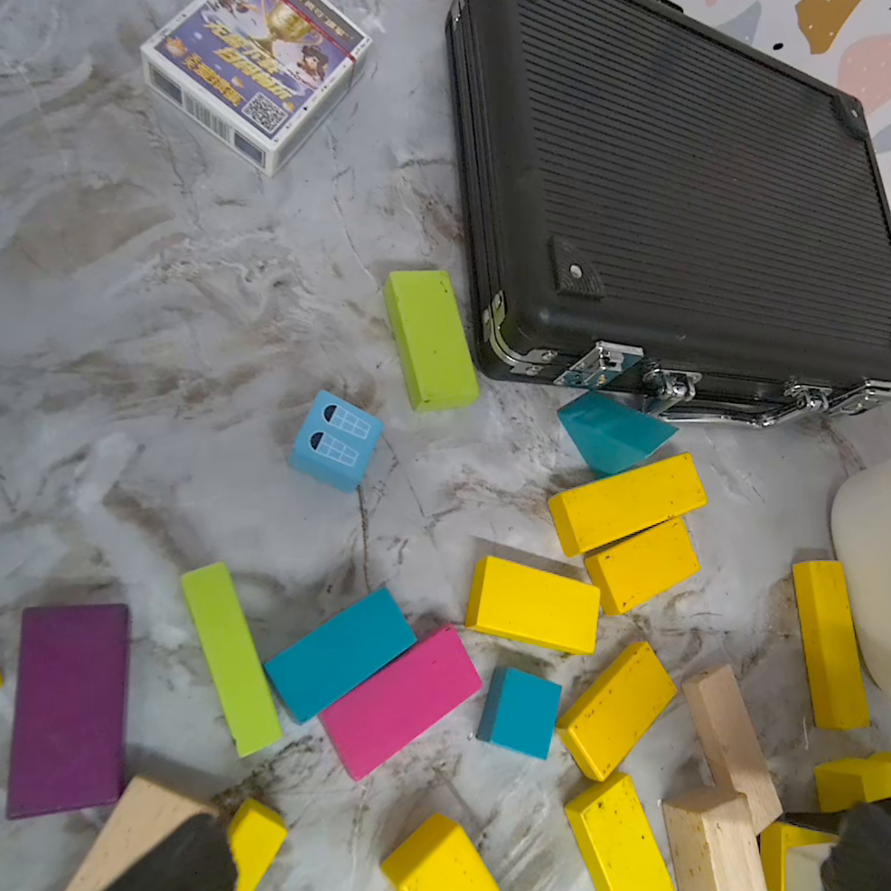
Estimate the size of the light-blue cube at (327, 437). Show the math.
Actual size ≈ 2.9 cm
Opposite edges: (302, 425), (370, 459)
Size in the image = √((370 − 302)² + (459 − 425)²) = 76 px
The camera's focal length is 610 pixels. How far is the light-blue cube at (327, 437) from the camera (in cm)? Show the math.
Distance from the camera = focal length × actual size ÷ size in the image = 610 × 2.9 ÷ 76 = 23.3 cm
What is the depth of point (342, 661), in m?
0.22
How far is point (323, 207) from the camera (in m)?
0.29
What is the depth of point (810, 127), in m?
0.39
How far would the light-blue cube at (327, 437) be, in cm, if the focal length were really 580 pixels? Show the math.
Distance from the camera = focal length × actual size ÷ size in the image = 580 × 2.9 ÷ 76 = 22.1 cm
